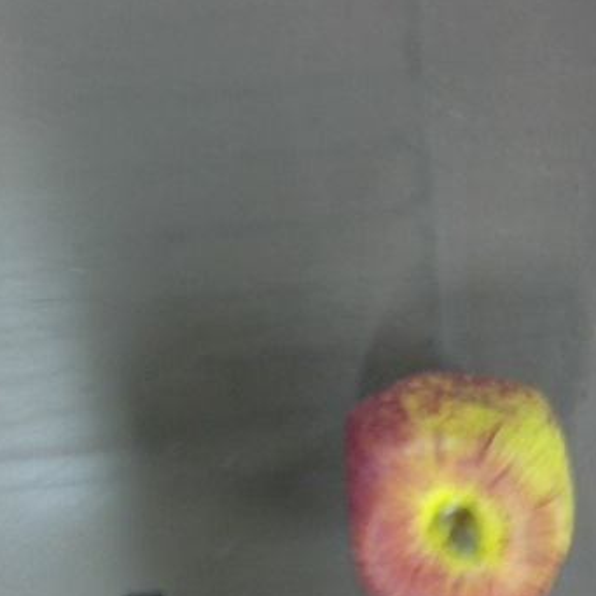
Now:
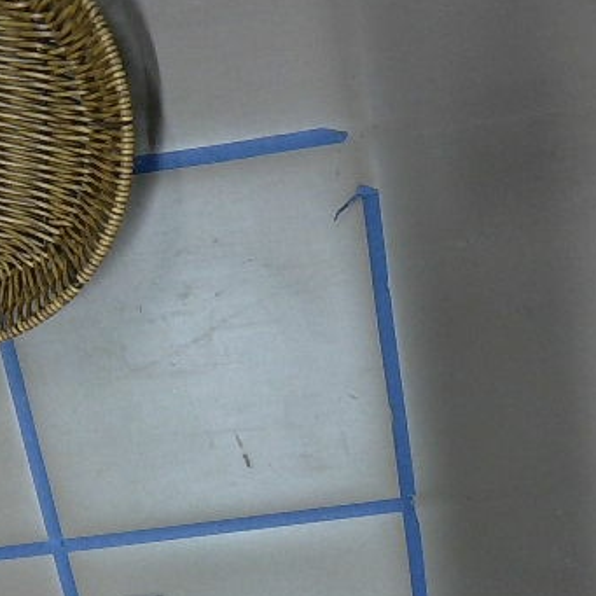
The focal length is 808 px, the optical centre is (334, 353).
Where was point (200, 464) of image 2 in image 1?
out of view
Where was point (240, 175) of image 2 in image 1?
out of view
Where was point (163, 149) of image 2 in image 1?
out of view
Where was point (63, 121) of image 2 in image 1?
out of view
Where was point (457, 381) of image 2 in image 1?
out of view
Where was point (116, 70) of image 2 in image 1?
out of view
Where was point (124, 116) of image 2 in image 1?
out of view
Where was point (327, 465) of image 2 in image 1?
out of view
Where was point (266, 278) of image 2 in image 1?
out of view
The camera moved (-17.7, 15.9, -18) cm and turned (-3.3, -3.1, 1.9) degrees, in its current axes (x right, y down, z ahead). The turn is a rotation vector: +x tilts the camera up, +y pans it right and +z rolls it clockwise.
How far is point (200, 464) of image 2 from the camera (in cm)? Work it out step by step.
Match in image 1: out of view, so can't triangulate
Depth ≈ 52.0 cm
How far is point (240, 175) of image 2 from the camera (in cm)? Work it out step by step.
Match in image 1: out of view, so can't triangulate
Depth ≈ 47.3 cm
